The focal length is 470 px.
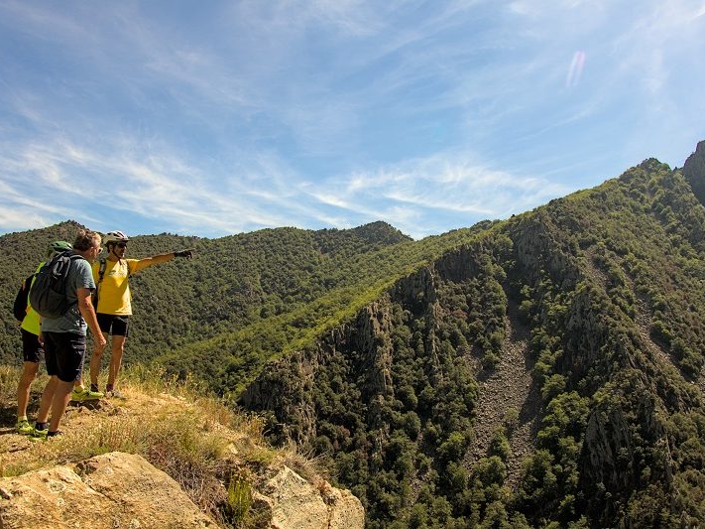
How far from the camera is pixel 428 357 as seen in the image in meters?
78.7

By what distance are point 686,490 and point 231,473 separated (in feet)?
198

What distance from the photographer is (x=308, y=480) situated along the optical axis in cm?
596

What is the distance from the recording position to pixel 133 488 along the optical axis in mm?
3911

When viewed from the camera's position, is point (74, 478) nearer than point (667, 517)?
Yes

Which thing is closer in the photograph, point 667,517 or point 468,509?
point 667,517

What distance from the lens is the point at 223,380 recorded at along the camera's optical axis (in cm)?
7049

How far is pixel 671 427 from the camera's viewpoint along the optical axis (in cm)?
5342

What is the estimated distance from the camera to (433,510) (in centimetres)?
5617

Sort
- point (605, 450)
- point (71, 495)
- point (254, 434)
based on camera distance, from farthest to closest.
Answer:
point (605, 450), point (254, 434), point (71, 495)

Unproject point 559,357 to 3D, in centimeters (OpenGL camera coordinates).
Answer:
(3152, -1422, -7125)

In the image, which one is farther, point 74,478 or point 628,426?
point 628,426

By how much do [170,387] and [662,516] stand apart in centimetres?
5671

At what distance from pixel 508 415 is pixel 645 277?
113 feet

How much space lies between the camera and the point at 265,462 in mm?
5462

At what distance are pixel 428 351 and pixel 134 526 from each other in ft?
257

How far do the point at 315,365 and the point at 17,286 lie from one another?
5118cm

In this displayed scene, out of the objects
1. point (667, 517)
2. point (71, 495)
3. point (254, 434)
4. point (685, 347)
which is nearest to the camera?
point (71, 495)

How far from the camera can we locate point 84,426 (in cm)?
569

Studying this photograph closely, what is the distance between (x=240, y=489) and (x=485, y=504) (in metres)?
60.9

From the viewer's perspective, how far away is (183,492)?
4307 mm

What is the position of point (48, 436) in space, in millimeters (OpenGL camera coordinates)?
(-3328, -1880, -5180)

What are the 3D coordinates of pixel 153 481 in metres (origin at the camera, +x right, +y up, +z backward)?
(-1.73, -1.89, -4.10)
